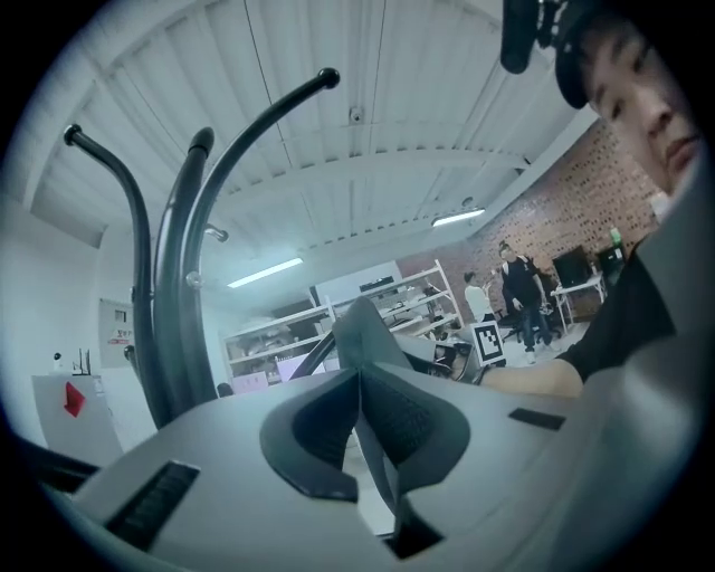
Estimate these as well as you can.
Say whether the point at <213, 354> is located less than 0.9m from the camera that shot this.
A: Yes
B: No
B
How long would a straight line from the point at <277, 175> to the point at <371, 251> be?
A: 1.35m
B: 2.20m
B
What's the z-distance of the point at <277, 175> from the camera?
A: 1.28m
B: 4.00m
C: 2.74m
D: 1.88m
A
